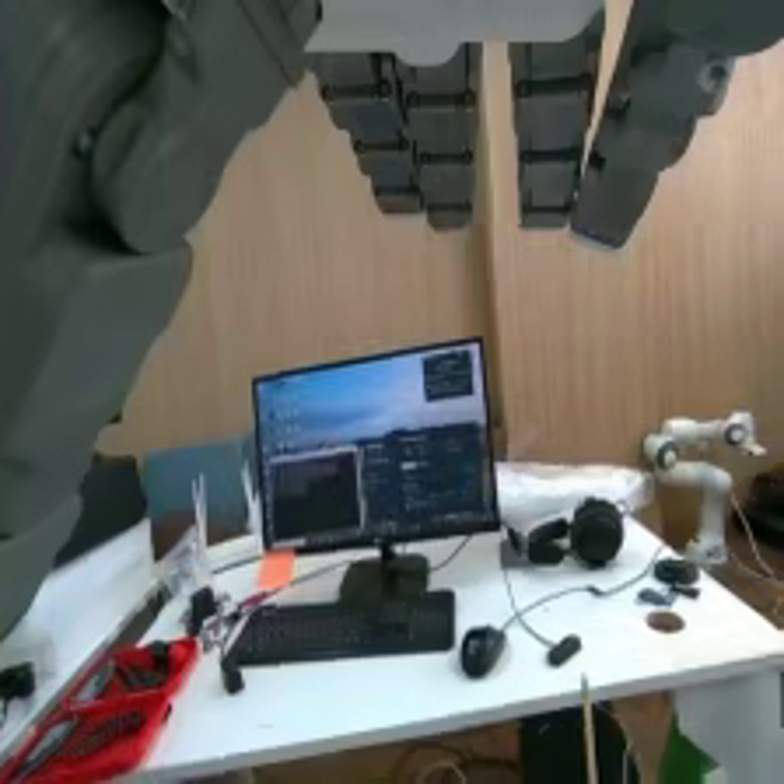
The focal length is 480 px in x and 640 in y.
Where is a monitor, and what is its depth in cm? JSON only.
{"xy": [386, 449], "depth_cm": 109.5}
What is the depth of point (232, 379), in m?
2.750
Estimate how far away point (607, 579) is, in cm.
98.2
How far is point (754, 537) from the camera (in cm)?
274.8
